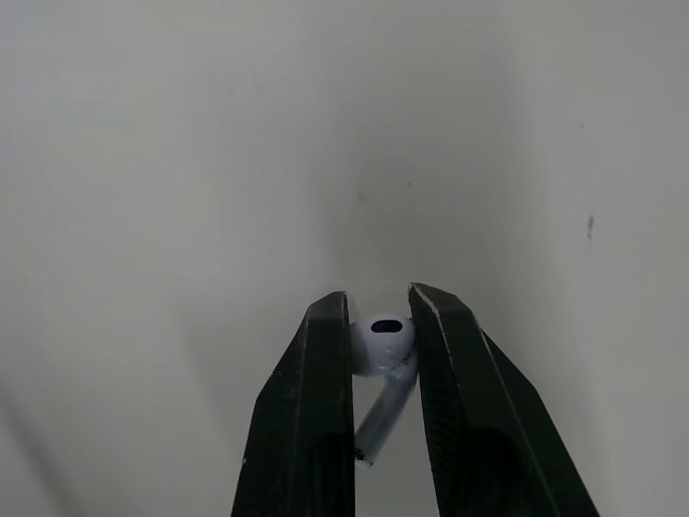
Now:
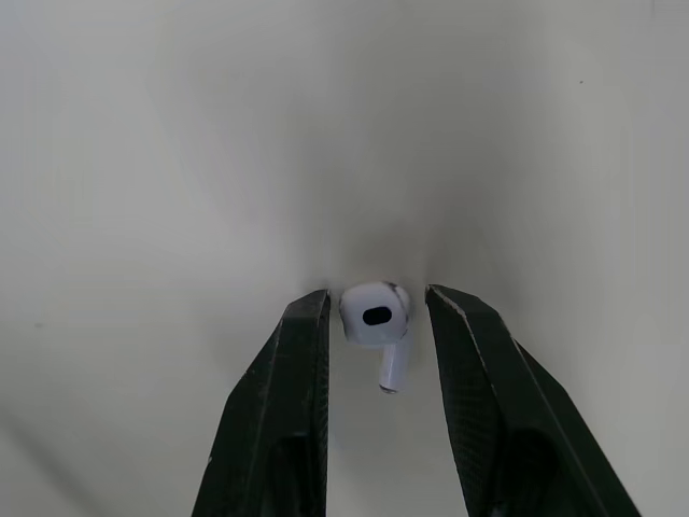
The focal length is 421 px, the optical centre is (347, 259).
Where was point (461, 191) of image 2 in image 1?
hidden
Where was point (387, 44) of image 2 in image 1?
[399, 264]
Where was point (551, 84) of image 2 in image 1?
[521, 303]
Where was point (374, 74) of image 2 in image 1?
[386, 284]
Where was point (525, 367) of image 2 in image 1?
on the gripper
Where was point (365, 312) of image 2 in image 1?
moved
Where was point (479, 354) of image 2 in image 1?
on the gripper
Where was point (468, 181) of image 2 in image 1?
hidden
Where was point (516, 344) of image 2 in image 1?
on the gripper
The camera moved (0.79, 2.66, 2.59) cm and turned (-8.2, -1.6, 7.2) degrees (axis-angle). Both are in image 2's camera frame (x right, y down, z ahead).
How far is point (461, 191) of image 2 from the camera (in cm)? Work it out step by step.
Match in image 1: hidden, so can't triangulate
Depth by eye ≈ 9.5 cm
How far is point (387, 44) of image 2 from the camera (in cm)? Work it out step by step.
Match in image 1: (399, 264)
Lens distortion: small
Without the rotation = (399, 264) rotated by (8.2, 1.6, -7.2) degrees = (408, 196)
Disparity in y = 196 − 44 = 152 px
Pixels from centre = 196 − 259 = -63 px
Depth = (focal length × move down − pixels from centre × move ahead) / disparity = (421 × 2.66 − (-63) × 2.59) / 152 = (1119.86 − (-163.17)) / 152 = 1283.03 / 152 = 8.4 cm
